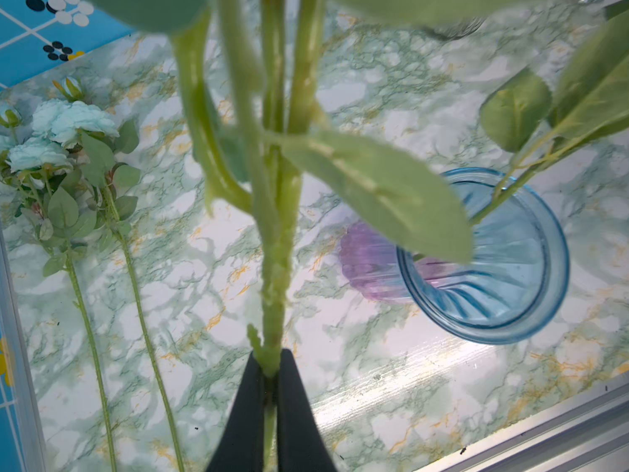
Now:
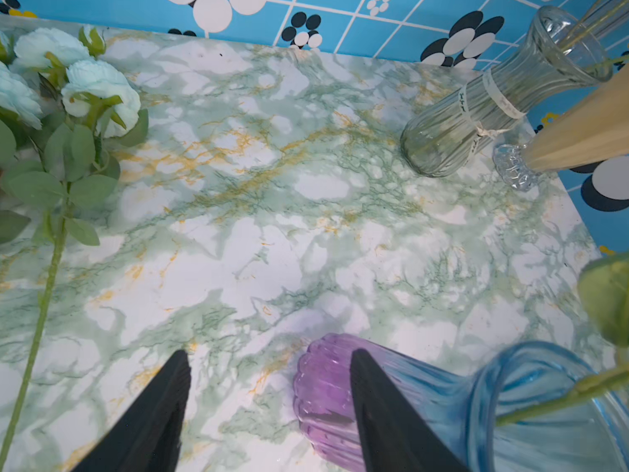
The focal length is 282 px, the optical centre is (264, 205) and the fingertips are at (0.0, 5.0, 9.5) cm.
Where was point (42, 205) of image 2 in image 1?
[140, 186]
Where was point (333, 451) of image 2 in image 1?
[384, 291]
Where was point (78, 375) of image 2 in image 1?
[197, 280]
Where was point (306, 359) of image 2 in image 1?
[349, 238]
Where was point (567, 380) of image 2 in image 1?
[489, 188]
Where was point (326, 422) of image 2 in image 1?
[373, 273]
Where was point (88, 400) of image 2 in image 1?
[208, 292]
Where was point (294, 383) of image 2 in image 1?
[342, 257]
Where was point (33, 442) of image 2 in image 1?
[186, 317]
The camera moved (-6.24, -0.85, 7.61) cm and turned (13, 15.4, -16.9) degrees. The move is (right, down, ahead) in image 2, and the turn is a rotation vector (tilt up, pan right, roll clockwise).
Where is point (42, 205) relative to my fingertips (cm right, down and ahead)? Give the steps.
In image 1: (140, 186)
Lens distortion: small
With the camera's turn undone = (140, 186) rotated by (-13, -15.4, 16.9) degrees = (40, 198)
Disparity in y = 198 - 205 = -7 px, too small to triangulate
Depth ≈ 25.7 cm
Right of the camera ≈ -20.4 cm
Down from the camera ≈ 0.0 cm
From the fingertips = (right, down, depth) - fingertips = (-20.4, 0.0, 25.7) - (0.0, 5.0, 9.5) = (-20.4, -5.0, 16.2) cm
Between the fingers? no
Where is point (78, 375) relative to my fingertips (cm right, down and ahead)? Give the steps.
In image 1: (197, 280)
Lens distortion: small
With the camera's turn undone = (197, 280) rotated by (-13, -15.4, 16.9) degrees = (64, 327)
Disparity in y = 327 - 375 = -48 px
Pixels from centre = 327 - 205 = 122 px
Depth = (focal length · move down - pixels from centre · move ahead) / disparity = (282 · (-0.85) - 122 · 7.61) / (-48) = (-239.7 - 928.42) / (-48) = -1168.12 / (-48) = 24.3 cm
Right of the camera ≈ -16.2 cm
Down from the camera ≈ 13.7 cm
From the fingertips = (right, down, depth) - fingertips = (-16.2, 13.7, 24.3) - (0.0, 5.0, 9.5) = (-16.2, 8.7, 14.8) cm
Between the fingers? no
